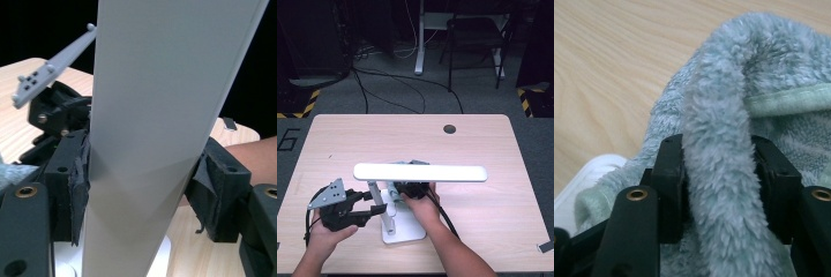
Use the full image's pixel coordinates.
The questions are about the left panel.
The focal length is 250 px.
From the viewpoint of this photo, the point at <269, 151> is 25 centimeters away.
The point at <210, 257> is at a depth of 28 centimeters.
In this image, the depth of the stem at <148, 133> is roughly 9 centimeters.
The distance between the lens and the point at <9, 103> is 46 centimeters.
